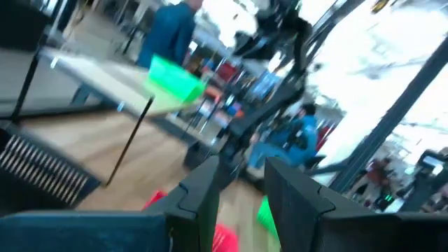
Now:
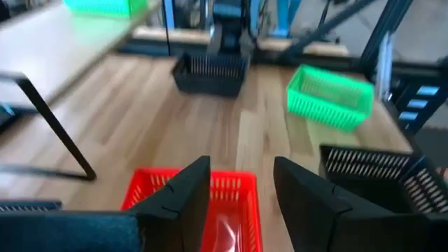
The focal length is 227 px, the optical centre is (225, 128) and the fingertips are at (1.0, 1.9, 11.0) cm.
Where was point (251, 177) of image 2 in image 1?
[234, 236]
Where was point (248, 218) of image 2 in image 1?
out of view
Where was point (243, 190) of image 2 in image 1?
[225, 245]
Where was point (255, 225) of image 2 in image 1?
out of view
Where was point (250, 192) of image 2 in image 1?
[231, 248]
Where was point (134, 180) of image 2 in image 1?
[155, 195]
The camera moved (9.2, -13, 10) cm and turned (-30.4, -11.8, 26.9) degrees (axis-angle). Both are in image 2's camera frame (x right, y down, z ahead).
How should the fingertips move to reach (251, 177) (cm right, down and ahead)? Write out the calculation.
Same point in image 1: (234, 236)
Lens distortion: small
Without the rotation = (234, 236) rotated by (30.4, 11.8, -26.9) degrees = (297, 88)
Parallax in y = 88 − 177 = -89 px
Pixels from centre = 88 − 128 = -40 px
Depth = (focal length × move down − pixels from centre × move ahead) ÷ parallax = (227 × (-13) − (-40) × 10) ÷ (-89) = (-2951 − (-400)) ÷ (-89) = -2551 ÷ (-89) = 28.7 cm
Right of the camera = (x − centre x) × depth ÷ focal length = (251 − 225) × 28.7 ÷ 227 = 3.3 cm
Down from the camera = (y − centre y) × depth ÷ focal length = (177 − 128) × 28.7 ÷ 227 = 6.2 cm
Offset = (right, down, depth) − fingertips = (3.3, 6.2, 28.7) − (1.0, 1.9, 11.0) = (2.3, 4.3, 17.7) cm
Between the fingers? no
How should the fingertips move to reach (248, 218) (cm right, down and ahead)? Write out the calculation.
Same point in image 1: out of view, so can't triangulate
Depth by eye ≈ 27.7 cm
Right of the camera = (x − centre x) × depth ÷ focal length = (248 − 225) × 27.7 ÷ 227 = 2.8 cm
Down from the camera = (y − centre y) × depth ÷ focal length = (218 − 128) × 27.7 ÷ 227 = 11.0 cm
Offset = (right, down, depth) − fingertips = (2.8, 11.0, 27.7) − (1.0, 1.9, 11.0) = (1.8, 9.1, 16.7) cm
Between the fingers? no
